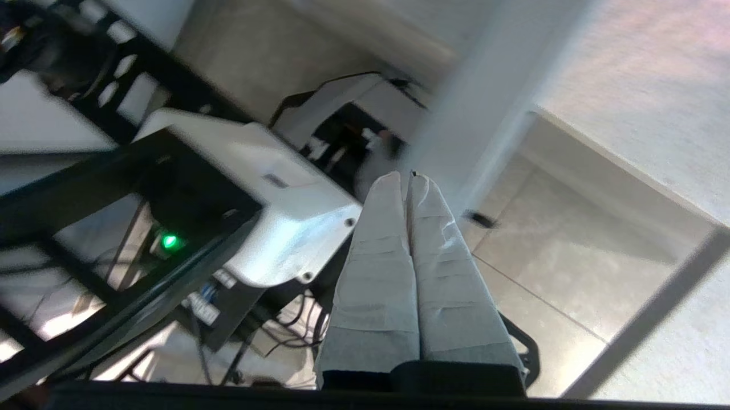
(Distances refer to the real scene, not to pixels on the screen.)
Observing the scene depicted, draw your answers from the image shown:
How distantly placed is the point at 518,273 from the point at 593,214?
27.4cm

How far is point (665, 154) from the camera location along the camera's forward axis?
0.377m

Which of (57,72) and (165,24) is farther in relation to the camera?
(165,24)

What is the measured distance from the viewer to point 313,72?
1209 mm

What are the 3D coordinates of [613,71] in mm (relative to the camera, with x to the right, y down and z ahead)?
(249, -136, 366)

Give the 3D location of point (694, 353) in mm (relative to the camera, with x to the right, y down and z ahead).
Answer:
(379, 171, 419)

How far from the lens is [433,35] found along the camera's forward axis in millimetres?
382

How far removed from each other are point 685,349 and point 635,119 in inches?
10.81

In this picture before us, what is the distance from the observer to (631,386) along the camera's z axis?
0.435 metres

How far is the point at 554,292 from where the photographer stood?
1.118 m

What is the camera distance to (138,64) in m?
0.452

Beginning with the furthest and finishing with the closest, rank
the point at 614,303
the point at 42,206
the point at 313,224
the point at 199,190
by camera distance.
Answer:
the point at 614,303
the point at 313,224
the point at 199,190
the point at 42,206

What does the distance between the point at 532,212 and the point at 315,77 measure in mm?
808

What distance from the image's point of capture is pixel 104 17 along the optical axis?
1.386 ft

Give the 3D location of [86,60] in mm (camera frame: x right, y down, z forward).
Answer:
(-312, -164, 406)

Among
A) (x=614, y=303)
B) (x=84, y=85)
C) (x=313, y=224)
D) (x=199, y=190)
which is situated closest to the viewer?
(x=199, y=190)

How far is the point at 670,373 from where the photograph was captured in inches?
16.79

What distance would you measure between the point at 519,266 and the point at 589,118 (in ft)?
2.722

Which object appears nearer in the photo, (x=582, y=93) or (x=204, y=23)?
(x=582, y=93)

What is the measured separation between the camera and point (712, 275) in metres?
0.401

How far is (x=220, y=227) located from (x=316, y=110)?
2.719 ft

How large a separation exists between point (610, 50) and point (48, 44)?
562mm
